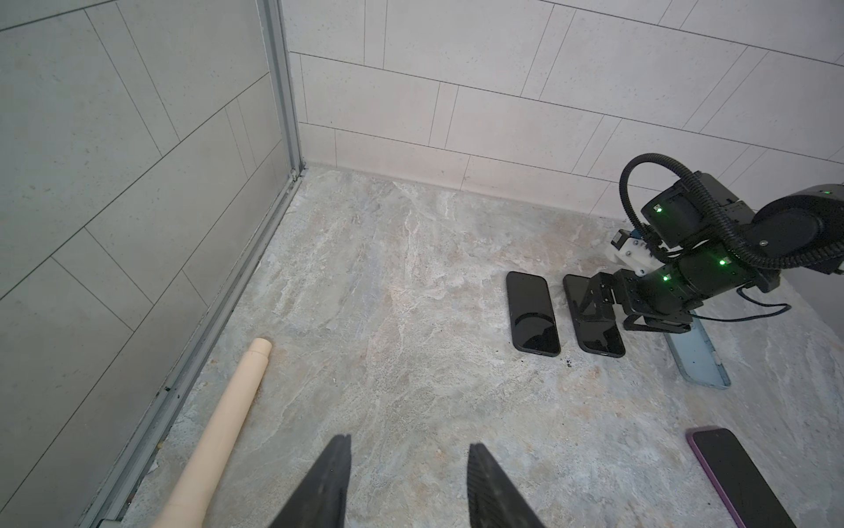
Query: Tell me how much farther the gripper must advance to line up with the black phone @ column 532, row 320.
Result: 345 millimetres
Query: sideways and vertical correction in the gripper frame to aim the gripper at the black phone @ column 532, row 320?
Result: right by 212 millimetres / down by 185 millimetres
